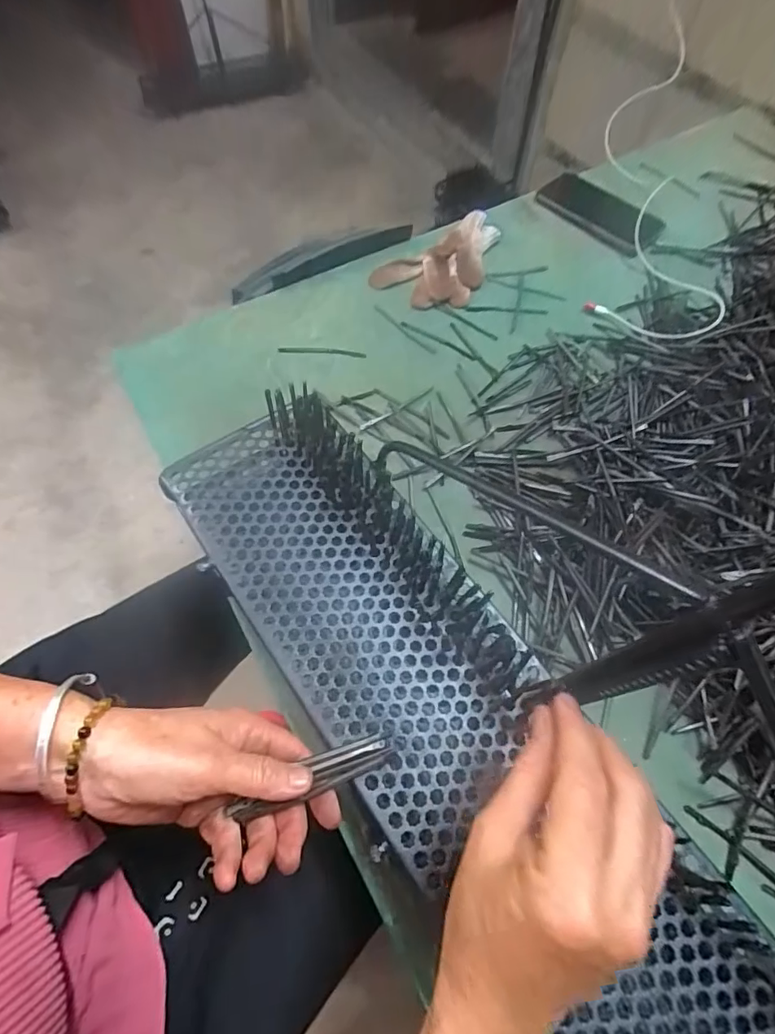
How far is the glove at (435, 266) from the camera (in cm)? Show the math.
Edges: (370, 287), (486, 217)
Physical span ≈ 16.9 cm
Apparent span = √((486 - 370)² + (287 - 217)²) = 135 px
Focal length ≈ 500 px
Depth = focal length × physical span / apparent span = 500 × 16.9 / 135 = 62.6 cm
